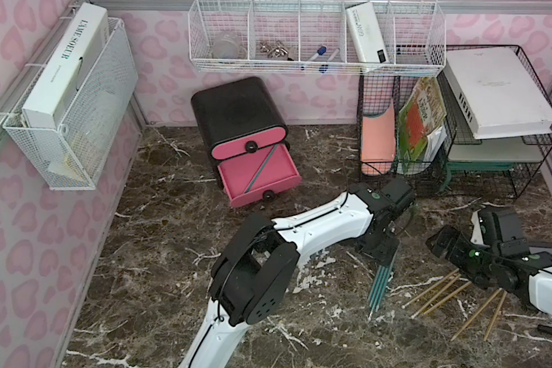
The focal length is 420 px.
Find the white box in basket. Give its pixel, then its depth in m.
(369, 39), 0.935 m
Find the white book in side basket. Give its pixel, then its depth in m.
(60, 83), 0.694 m
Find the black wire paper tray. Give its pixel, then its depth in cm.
(523, 155), 92.3 cm
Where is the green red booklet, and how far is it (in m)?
(423, 120), 1.034 m
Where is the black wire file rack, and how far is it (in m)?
(407, 132), 1.110 m
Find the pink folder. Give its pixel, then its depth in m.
(377, 136), 1.150 m
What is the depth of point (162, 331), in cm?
85.6
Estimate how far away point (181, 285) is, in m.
0.920
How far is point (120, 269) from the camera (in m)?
0.945
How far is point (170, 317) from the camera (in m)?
0.876
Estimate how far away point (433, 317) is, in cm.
87.5
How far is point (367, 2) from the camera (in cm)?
94.1
